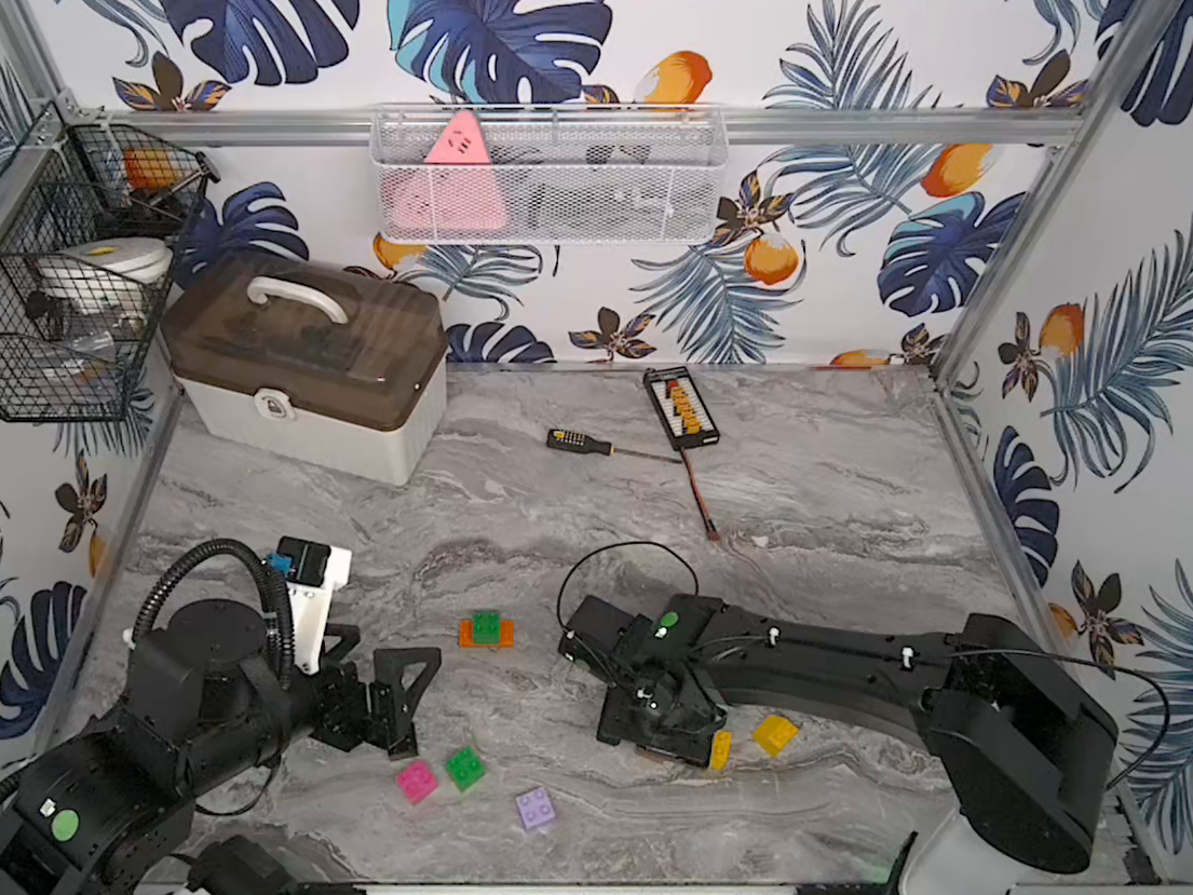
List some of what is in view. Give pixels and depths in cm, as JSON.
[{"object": "green lego with number", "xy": [466, 768], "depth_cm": 84.6}, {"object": "pink lego brick", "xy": [417, 780], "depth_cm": 83.5}, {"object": "black yellow screwdriver", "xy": [556, 436], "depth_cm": 111.9}, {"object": "black board yellow connectors", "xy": [675, 395], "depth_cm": 118.1}, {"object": "red black cable", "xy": [710, 528], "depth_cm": 105.0}, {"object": "white box brown lid", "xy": [335, 365], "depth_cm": 94.2}]
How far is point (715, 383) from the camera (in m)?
1.221
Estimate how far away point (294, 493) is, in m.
1.092
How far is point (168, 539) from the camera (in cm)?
104.3
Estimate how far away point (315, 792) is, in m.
0.846
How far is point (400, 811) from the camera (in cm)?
83.4
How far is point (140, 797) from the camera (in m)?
0.453
